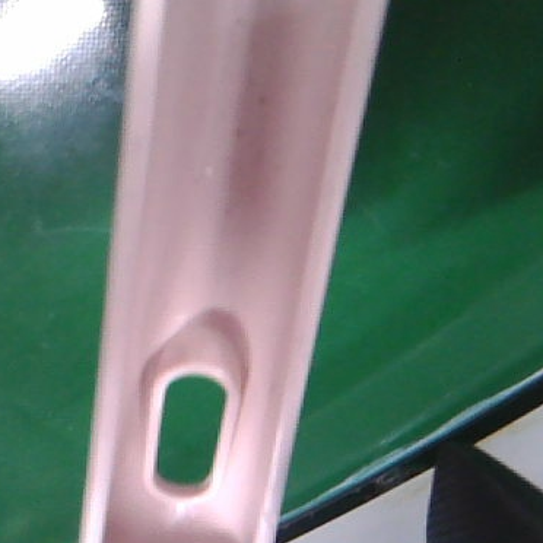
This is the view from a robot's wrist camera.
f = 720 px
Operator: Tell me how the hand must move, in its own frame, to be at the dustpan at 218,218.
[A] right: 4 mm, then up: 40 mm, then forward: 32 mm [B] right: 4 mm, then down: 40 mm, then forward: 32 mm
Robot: A
